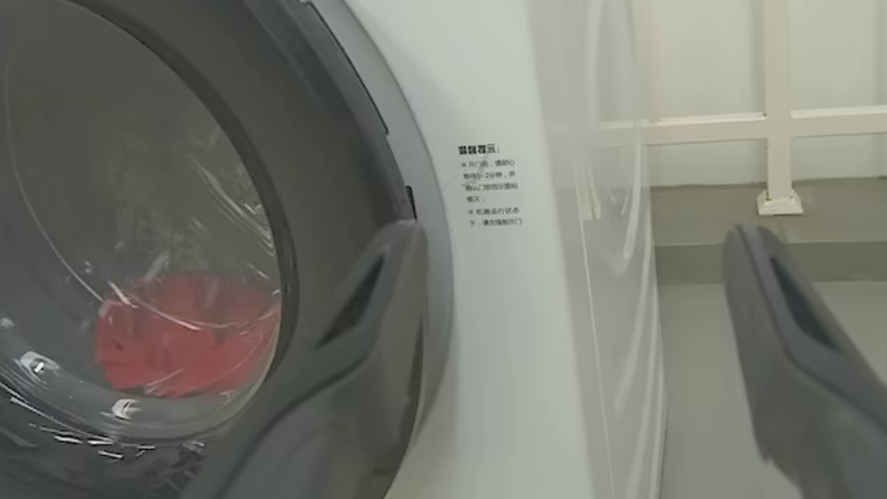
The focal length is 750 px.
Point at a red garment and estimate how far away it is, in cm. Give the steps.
Pixel: (187, 328)
Edge pixels: (187, 274), (187, 395)
Apparent size = 395 - 274 = 121 px
True size ≈ 9.2 cm
Depth = focal length · true size / apparent size = 750 · 9.2 / 121 = 57.0 cm
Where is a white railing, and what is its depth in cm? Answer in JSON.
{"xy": [778, 126], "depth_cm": 126.0}
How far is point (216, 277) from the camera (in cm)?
54.2
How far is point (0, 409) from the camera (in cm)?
51.1
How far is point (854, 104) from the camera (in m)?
1.299
